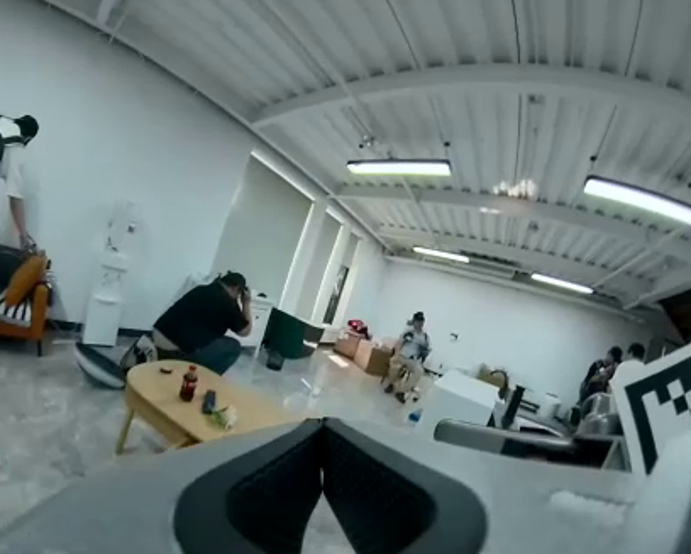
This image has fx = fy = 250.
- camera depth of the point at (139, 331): 2.20 m
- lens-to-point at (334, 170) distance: 3.84 m
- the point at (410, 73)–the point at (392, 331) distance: 4.66 m
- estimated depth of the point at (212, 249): 2.81 m
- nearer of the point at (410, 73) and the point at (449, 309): The point at (410, 73)
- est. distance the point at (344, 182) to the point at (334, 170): 0.35 m
